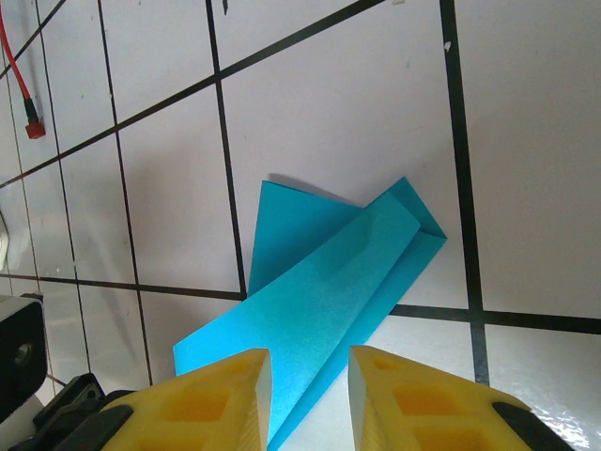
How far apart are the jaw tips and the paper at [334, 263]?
Around 39 mm to the paper at [334, 263].
